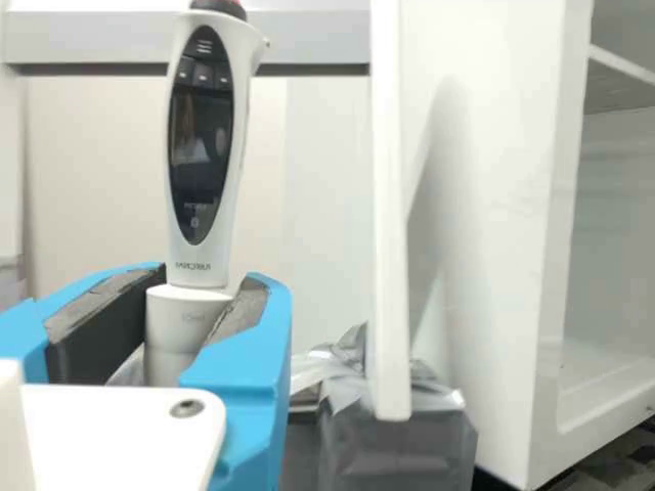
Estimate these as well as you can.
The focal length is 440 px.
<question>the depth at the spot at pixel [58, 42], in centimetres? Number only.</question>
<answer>30.7</answer>
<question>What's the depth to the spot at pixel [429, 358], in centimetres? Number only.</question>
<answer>38.1</answer>
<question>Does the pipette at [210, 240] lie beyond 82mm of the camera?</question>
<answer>Yes.</answer>
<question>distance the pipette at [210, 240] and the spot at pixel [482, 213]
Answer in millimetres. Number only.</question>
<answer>253</answer>
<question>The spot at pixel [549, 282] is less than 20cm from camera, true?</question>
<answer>No.</answer>
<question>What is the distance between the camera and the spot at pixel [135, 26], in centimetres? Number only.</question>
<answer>30.7</answer>
